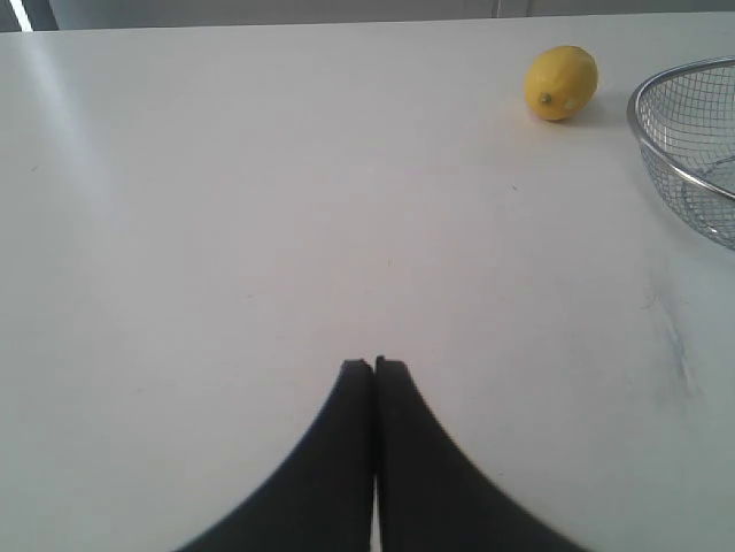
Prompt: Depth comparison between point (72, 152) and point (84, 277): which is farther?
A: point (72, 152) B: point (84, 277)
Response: A

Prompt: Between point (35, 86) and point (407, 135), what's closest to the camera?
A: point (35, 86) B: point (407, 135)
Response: B

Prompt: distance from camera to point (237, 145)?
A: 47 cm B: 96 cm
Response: A

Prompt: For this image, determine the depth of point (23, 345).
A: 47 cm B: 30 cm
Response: B

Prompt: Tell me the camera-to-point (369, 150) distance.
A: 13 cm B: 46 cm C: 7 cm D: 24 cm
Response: B

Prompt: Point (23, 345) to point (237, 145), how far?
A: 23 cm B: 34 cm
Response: A

